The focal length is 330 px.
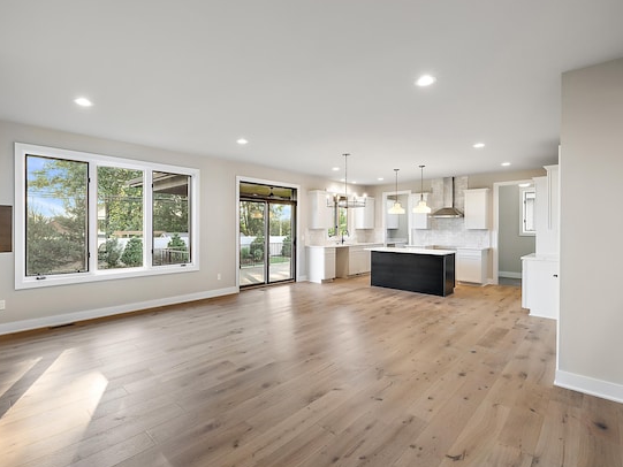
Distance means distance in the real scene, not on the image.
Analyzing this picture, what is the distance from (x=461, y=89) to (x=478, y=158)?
3.59 metres

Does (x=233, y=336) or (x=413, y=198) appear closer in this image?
(x=233, y=336)

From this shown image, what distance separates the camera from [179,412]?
2402 mm

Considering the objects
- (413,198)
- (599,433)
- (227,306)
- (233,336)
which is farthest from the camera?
(413,198)

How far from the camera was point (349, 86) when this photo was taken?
3.19m

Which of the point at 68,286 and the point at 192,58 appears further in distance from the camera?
the point at 68,286

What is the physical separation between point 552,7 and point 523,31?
0.82 feet

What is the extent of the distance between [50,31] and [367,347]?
156 inches

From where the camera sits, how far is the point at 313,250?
8.39 metres

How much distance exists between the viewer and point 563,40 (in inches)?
97.6

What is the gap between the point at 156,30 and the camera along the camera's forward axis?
2.22 meters

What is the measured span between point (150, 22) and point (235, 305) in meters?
4.43

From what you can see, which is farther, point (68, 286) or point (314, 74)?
point (68, 286)

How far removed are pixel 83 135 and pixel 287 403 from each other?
464cm

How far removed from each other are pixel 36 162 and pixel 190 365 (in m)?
3.56

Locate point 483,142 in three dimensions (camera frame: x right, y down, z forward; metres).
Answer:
(2.62, -1.41, 5.29)

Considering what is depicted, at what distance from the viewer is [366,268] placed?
990 centimetres

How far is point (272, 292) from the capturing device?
6859mm

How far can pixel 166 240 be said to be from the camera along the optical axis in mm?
5714

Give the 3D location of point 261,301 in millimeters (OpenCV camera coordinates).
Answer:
(-911, 1237, 5993)

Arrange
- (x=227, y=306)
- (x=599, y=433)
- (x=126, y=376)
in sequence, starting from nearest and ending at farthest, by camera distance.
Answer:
(x=599, y=433) → (x=126, y=376) → (x=227, y=306)

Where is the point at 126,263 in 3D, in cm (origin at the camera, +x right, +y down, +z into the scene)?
(-301, 49, 523)

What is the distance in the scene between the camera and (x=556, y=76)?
120 inches
